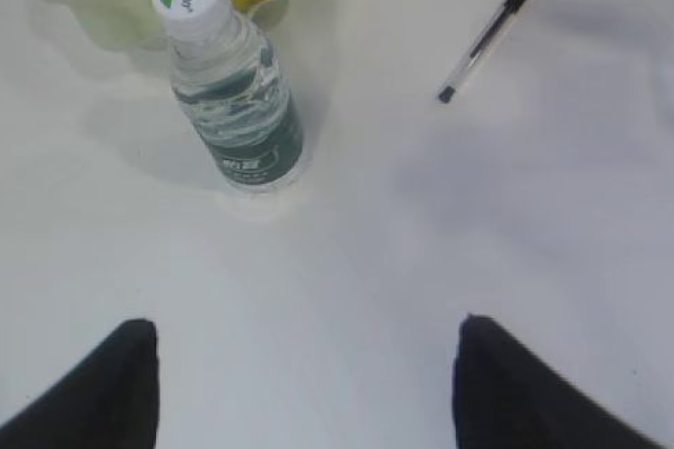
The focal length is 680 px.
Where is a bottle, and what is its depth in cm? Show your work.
Pixel: (231, 90)
Opposite edges: (179, 100), (273, 53)
Size in pixels = √((273 − 179)² + (100 − 53)²) = 105 px
Actual size ≈ 5.4 cm
Depth = focal length × actual size / size in pixels = 680 × 5.4 / 105 = 35.0 cm
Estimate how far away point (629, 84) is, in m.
0.439
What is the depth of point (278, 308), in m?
0.418
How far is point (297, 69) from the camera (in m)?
0.483
